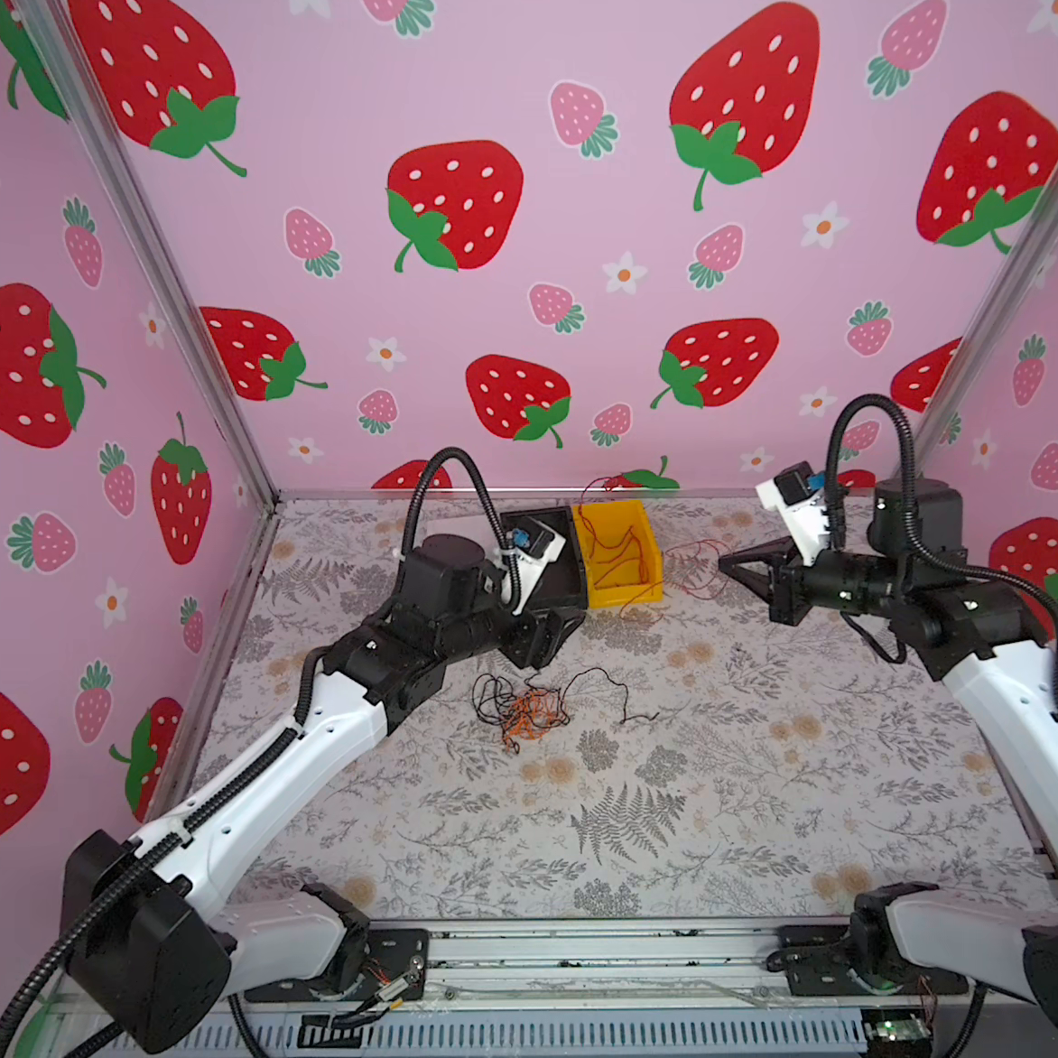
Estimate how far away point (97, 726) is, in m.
0.81
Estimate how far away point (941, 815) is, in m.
0.87
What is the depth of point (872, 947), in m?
0.67
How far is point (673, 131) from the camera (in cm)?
81.5
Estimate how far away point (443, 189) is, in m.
0.87
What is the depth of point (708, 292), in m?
0.98
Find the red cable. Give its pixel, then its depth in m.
(608, 547), 1.144 m
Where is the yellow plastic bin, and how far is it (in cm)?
(622, 560), 110.2 cm
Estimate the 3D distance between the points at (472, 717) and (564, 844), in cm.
21.7
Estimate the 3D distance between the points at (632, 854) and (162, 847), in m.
0.58
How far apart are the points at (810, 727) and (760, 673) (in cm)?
10.1
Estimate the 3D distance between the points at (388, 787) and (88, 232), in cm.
79.0
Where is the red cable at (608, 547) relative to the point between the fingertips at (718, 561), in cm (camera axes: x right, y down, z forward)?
-7.9, -2.2, 43.0
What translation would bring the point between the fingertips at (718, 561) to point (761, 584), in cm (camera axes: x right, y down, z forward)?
3.8, 2.3, -2.8
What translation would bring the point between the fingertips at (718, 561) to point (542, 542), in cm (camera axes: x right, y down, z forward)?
-19.0, -2.0, -7.6
